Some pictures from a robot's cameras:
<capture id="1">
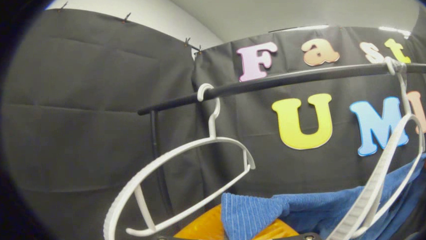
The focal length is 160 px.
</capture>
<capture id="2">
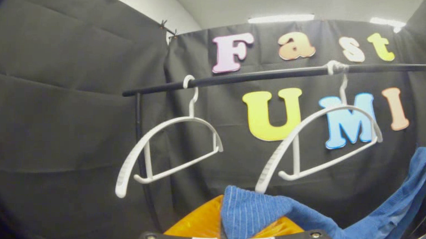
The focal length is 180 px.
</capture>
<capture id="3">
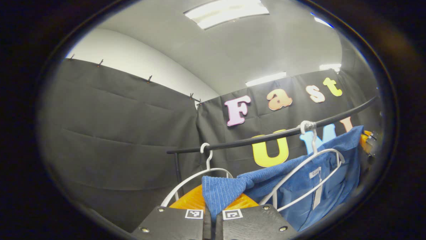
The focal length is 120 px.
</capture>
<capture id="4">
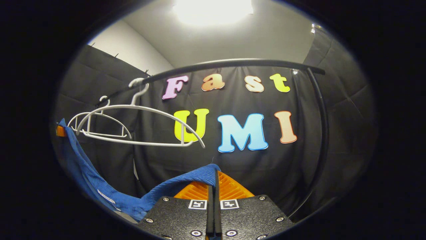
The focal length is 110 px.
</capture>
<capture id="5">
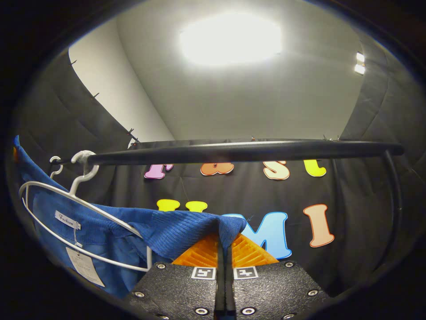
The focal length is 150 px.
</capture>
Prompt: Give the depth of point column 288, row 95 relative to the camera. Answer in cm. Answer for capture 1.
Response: 78.2 cm

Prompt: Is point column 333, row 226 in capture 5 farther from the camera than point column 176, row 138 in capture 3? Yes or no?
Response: No

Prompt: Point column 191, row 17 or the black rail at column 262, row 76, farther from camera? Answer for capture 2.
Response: Point column 191, row 17

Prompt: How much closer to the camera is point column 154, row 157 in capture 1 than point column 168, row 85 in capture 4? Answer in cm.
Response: 72.9 cm

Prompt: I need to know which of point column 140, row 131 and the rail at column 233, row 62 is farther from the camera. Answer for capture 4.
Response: Point column 140, row 131

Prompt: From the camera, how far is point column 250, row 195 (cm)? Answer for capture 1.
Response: 70.9 cm

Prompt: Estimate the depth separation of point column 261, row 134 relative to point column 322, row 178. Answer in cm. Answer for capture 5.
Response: 175.4 cm

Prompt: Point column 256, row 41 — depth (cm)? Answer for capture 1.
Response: 95.5 cm

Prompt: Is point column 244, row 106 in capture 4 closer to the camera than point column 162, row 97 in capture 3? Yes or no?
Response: Yes

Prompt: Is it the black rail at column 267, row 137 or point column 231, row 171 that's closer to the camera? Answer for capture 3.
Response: The black rail at column 267, row 137

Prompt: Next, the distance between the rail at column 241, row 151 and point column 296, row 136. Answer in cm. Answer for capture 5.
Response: 277.2 cm

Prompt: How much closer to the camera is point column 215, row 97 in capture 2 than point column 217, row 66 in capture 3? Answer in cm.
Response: 97.6 cm

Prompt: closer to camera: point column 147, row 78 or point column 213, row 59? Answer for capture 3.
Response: Point column 147, row 78

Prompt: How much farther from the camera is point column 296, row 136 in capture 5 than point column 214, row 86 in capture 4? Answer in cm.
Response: 137.3 cm

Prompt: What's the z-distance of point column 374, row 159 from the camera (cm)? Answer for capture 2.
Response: 61.7 cm

